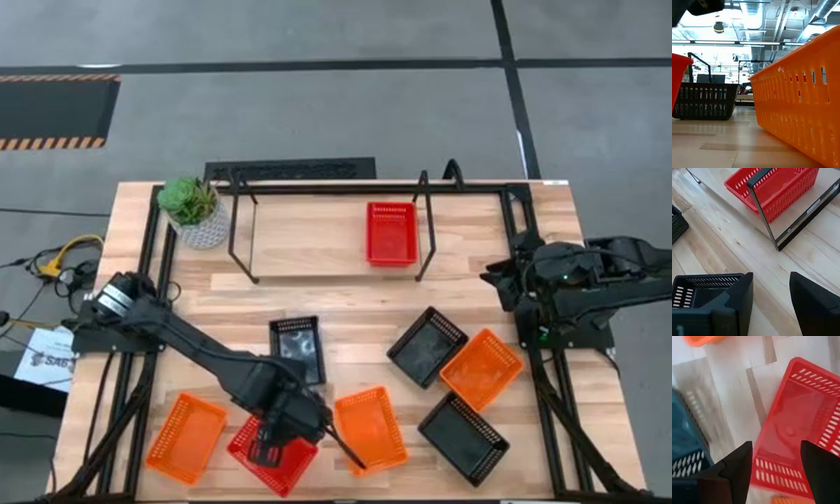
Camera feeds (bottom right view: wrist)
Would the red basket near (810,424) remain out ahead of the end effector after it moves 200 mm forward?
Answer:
no
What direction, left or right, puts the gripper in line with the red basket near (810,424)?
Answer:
right
